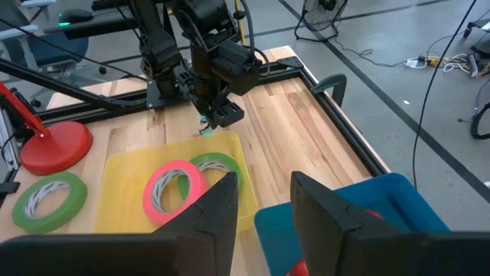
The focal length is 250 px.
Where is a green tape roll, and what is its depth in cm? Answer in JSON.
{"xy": [36, 225], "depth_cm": 43.4}
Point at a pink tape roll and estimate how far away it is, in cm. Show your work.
Pixel: (178, 168)
Endpoints: (143, 210), (197, 169)
Size in pixels = √((197 - 143)² + (210 - 169)²) = 68 px
Physical size ≈ 11.7 cm
Distance from the camera = focal length × physical size / size in pixels = 250 × 11.7 / 68 = 43.0 cm
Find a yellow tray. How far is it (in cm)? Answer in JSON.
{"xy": [132, 165], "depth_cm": 49.7}
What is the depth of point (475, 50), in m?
2.17
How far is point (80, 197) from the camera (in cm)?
47.9
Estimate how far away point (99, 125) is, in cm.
63.8
